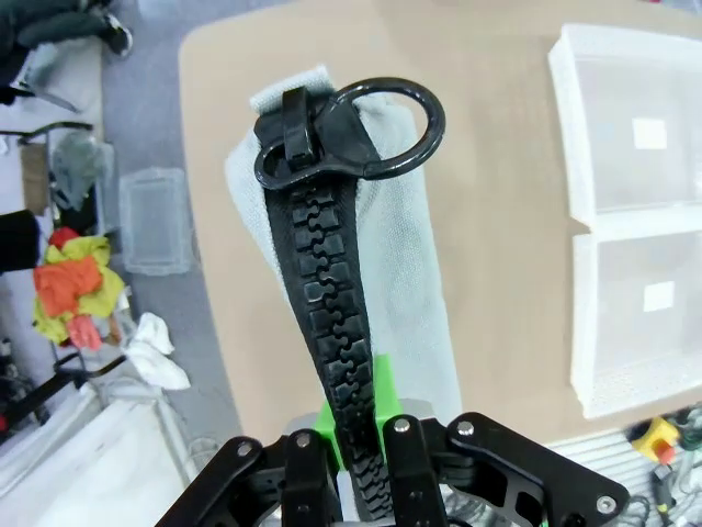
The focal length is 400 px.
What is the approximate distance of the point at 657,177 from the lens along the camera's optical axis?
378 mm

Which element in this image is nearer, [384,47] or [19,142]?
[384,47]

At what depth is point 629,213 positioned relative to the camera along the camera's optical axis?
0.383 meters

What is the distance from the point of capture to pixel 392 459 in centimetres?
9.3

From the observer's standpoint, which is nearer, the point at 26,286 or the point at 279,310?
the point at 279,310

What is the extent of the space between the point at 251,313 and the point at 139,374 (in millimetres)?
1390

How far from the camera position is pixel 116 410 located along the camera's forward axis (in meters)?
1.462

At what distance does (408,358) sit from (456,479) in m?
0.091

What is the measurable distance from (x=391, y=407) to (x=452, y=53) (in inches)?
15.51

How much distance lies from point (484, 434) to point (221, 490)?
71 mm

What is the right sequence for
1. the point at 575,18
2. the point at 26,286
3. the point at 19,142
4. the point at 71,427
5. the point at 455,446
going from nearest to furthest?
1. the point at 455,446
2. the point at 575,18
3. the point at 19,142
4. the point at 71,427
5. the point at 26,286

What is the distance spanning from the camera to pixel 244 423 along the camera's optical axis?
506 millimetres

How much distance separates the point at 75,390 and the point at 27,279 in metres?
0.599

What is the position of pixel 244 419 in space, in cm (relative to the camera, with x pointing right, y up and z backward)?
(-14.8, -20.4, -50.4)

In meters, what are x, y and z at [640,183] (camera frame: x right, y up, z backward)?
(0.344, 0.103, -0.383)

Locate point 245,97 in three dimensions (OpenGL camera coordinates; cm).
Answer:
(-12.1, 19.5, -41.0)

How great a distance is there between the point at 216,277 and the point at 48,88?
5.315 feet

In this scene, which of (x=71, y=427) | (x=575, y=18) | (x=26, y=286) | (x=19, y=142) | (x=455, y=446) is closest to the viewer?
(x=455, y=446)

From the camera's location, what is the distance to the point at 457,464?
9.5cm

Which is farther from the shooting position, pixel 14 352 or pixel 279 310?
pixel 14 352

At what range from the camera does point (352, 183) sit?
0.360ft

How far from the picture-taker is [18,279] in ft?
4.980

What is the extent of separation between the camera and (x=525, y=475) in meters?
0.078
